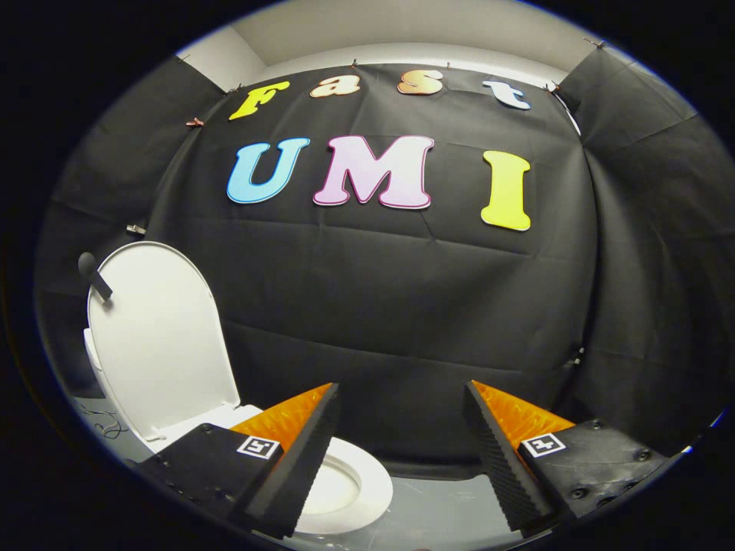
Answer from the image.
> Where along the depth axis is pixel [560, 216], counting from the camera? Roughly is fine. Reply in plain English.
It's about 63 cm away.
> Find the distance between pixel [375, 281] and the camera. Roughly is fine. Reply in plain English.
About 69 cm.
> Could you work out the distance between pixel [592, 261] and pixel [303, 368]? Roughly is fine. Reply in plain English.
The distance is about 102 cm.
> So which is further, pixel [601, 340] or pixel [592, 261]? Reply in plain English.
Pixel [592, 261] is the farther one.
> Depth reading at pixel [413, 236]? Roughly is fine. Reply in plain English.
I'd estimate 69 cm.
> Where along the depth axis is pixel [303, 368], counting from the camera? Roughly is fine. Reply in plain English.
The depth is 69 cm.
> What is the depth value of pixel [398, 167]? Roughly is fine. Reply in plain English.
I'd say 73 cm.
